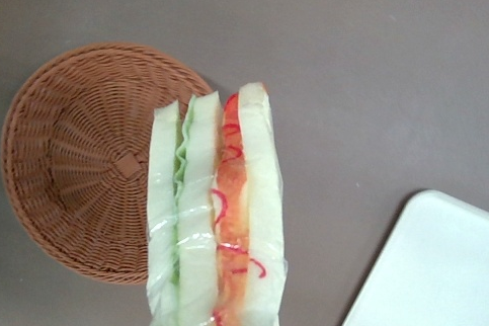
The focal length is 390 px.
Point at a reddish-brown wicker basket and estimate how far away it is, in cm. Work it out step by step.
Position in the image: (78, 123)
Edge pixels: (55, 258), (129, 44)
Size in the image = √((129 - 55)² + (258 - 44)²) = 226 px
Physical size ≈ 28.0 cm
Depth = focal length · physical size / size in the image = 390 · 28.0 / 226 = 48.3 cm
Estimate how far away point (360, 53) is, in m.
0.484
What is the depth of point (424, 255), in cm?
53.5
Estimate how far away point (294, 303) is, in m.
0.559
